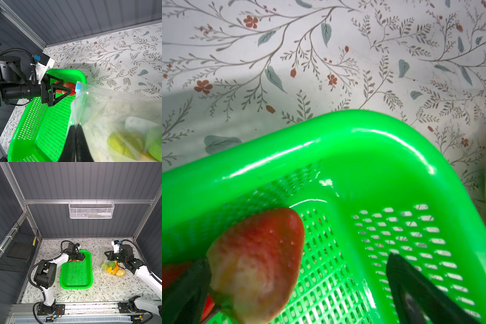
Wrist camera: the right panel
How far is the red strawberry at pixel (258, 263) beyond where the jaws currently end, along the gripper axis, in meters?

0.009 m.

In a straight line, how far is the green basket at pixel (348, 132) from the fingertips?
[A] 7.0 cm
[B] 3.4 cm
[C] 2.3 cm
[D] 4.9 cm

[A] 7.0 cm

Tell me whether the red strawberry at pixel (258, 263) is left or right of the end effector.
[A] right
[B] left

[B] left

